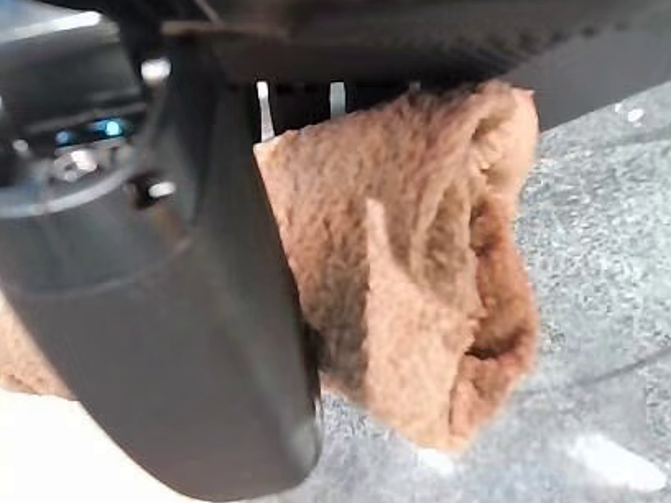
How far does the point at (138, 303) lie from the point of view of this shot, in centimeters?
About 6.6cm from the camera.
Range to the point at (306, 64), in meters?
Somewhere near 0.071m.
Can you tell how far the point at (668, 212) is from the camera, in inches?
Roughly 18.2in.
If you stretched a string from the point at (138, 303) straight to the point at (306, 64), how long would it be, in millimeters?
Roughly 40mm.
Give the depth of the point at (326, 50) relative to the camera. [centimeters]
I'd say 6.8cm.
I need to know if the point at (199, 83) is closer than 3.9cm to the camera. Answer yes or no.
no
